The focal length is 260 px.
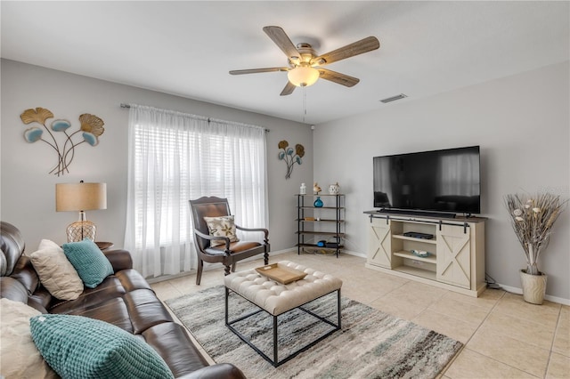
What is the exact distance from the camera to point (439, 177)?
11.1 ft

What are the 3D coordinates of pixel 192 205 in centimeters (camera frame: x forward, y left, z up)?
(354, 127, -22)

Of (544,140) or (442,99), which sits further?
(442,99)

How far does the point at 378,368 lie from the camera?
1.79m

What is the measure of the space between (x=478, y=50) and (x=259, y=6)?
2.13 m

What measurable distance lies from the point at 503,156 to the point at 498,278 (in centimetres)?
151

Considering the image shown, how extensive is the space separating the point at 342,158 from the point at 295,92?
1837 millimetres

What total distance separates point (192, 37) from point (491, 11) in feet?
7.74

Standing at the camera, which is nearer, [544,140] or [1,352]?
[1,352]

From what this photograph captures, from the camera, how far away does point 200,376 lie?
36.0 inches

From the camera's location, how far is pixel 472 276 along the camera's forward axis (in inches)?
116

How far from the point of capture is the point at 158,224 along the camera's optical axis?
11.2ft

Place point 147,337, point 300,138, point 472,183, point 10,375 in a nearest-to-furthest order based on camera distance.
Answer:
point 10,375 → point 147,337 → point 472,183 → point 300,138

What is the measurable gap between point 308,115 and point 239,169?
1659mm

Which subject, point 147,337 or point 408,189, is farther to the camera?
point 408,189

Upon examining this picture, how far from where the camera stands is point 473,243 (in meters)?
2.95

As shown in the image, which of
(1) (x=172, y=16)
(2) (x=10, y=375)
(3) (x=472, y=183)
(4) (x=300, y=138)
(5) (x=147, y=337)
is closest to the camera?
(2) (x=10, y=375)

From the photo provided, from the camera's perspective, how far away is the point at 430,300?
112 inches

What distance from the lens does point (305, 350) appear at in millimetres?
1994

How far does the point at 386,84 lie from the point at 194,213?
3055 mm

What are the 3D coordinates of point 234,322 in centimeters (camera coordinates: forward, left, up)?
(238, 47, -123)

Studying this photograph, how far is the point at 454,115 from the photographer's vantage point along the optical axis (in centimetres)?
350

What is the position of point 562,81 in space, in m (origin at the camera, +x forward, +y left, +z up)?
(2.73, -2.96, 1.15)
